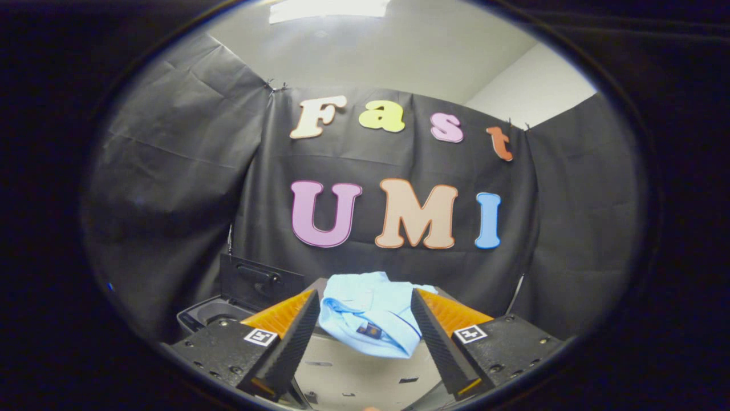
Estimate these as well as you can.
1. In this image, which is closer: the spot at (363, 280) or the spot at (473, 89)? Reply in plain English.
In the depth comparison of the spot at (363, 280) and the spot at (473, 89), the closer one is the spot at (363, 280).
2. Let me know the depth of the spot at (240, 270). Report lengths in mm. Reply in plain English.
From the lens, the spot at (240, 270) is about 481 millimeters away.
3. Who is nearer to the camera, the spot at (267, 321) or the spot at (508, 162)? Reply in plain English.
Comparing the spot at (267, 321) with the spot at (508, 162), the nearer to the camera is the spot at (267, 321).
